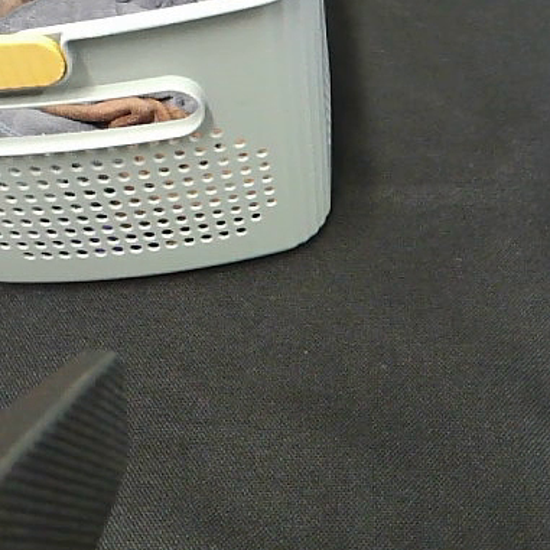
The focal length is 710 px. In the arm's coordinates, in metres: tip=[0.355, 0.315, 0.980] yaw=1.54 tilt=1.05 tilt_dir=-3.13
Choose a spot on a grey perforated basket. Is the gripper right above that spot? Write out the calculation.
Grey perforated basket: at (130, 191)
Where the gripper would land: below the image
Error right in the image: about -0.121 m
Error up in the image: about 0.197 m
Image right, in the arm's axes = (cos(yaw), sin(yaw)) = (cos(1.54), sin(1.54)) = (0.031, 1.000)
Image up, in the arm's axes = (-sin(yaw), cos(yaw)) = (-1.000, 0.031)
Move = error right * image right + error up * image up = -0.121 * (0.031, 1.000) + 0.197 * (-1.000, 0.031) = (-0.201, -0.115) m
New position = tip + move = (0.355, 0.315) + (-0.201, -0.115) = (0.154, 0.200) m
Length of the move = sqrt((-0.201)^2 + (-0.115)^2) = 0.232 m
Lined up (within 0.02 m)? 0.232 >= 0.02, so no
